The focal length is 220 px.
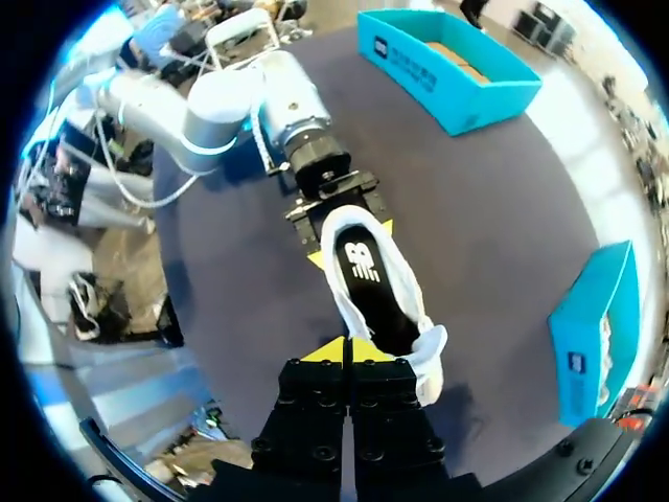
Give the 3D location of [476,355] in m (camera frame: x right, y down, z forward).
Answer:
(0.210, 0.162, 0.295)

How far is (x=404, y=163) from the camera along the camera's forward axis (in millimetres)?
346

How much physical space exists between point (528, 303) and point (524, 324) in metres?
0.039

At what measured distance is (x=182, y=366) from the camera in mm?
505

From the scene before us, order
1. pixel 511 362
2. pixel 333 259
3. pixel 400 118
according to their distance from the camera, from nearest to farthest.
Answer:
1. pixel 333 259
2. pixel 511 362
3. pixel 400 118

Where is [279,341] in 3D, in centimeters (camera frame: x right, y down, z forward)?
(-10.8, 13.1, 31.4)

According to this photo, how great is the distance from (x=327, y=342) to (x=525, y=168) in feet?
1.717

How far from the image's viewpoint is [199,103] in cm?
17.7

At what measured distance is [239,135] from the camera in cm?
37.7

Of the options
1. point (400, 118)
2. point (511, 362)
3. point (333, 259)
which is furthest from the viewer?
point (400, 118)

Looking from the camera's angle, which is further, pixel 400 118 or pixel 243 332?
pixel 400 118

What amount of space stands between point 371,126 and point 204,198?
35.5cm

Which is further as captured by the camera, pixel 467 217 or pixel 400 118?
pixel 400 118

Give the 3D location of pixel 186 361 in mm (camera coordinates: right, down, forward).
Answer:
(-559, 358, 540)

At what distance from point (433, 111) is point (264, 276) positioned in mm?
440

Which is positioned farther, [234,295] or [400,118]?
[400,118]

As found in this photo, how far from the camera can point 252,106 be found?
22.6 cm

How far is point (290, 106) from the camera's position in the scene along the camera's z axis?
23.8cm

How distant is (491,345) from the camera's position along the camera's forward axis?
0.295 meters

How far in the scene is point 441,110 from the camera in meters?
0.323

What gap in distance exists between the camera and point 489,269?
0.313 meters

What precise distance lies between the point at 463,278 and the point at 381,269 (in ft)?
0.475

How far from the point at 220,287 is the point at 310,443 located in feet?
1.164
